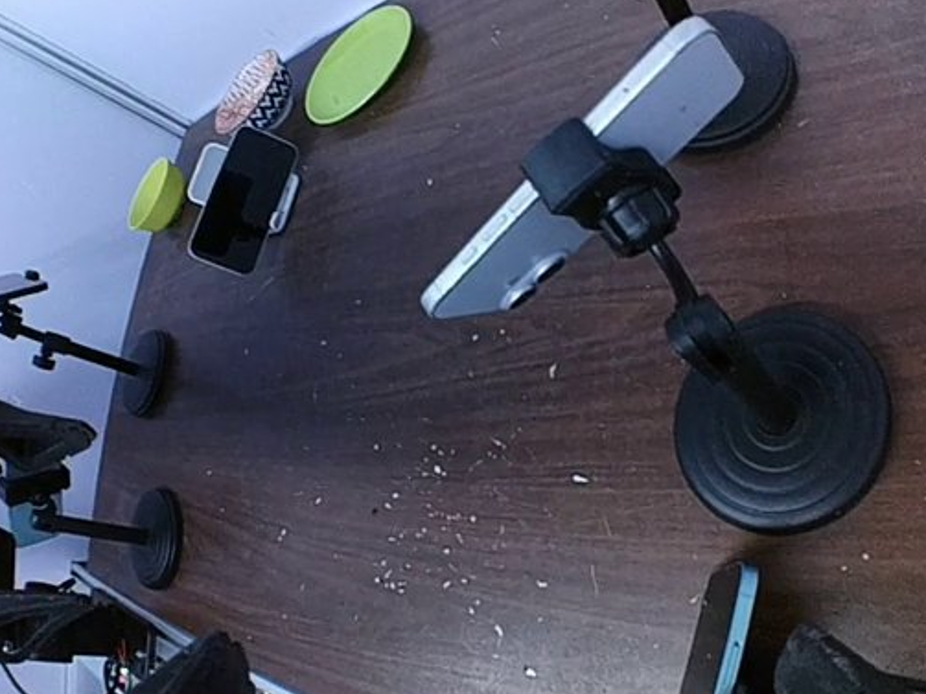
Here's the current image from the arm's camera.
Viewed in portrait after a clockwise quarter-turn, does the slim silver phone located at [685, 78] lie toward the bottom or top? bottom
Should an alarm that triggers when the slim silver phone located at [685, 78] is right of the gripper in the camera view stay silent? no
